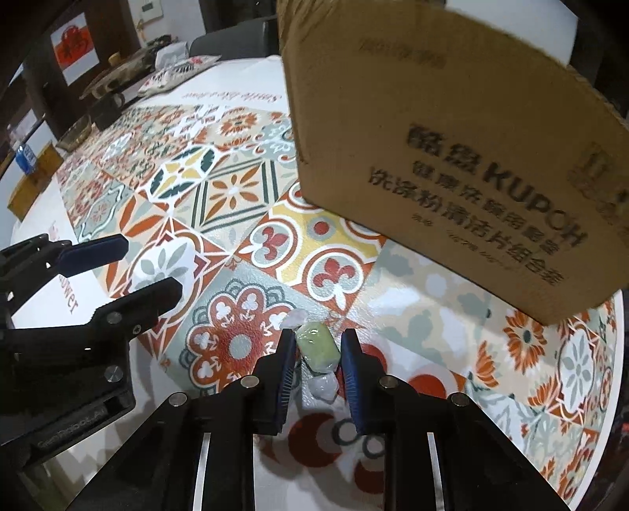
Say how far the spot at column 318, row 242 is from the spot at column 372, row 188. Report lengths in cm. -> 5.6
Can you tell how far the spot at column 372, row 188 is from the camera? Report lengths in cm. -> 13.2
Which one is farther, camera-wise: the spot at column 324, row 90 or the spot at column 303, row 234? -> spot at column 303, row 234
